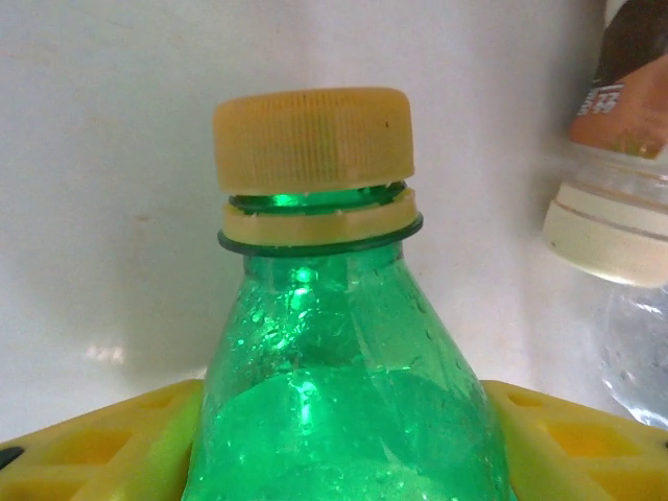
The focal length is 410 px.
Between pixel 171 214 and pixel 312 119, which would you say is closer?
pixel 312 119

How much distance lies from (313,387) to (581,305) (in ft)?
0.355

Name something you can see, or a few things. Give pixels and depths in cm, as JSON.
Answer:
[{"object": "green bottle", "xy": [349, 386], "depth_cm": 6.1}]

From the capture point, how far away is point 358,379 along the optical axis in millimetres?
62

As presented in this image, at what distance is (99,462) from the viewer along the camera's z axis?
0.229ft

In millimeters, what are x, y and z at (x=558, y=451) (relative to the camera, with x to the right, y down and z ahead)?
(34, 30, 61)

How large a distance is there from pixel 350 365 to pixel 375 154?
0.107 ft

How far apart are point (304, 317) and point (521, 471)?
0.147 ft

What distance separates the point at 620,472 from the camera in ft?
0.187

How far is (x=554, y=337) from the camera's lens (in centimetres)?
13.2

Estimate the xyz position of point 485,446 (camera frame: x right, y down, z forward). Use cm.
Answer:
(2.5, 3.3, 6.8)

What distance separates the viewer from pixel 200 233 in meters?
0.097

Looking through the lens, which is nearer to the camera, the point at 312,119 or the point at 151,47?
the point at 312,119

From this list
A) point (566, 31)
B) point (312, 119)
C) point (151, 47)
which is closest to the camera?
point (312, 119)

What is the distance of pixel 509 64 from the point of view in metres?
0.103

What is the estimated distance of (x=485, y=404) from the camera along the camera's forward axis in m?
0.074

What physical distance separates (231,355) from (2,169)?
0.063 meters

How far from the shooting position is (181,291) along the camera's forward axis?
0.326ft
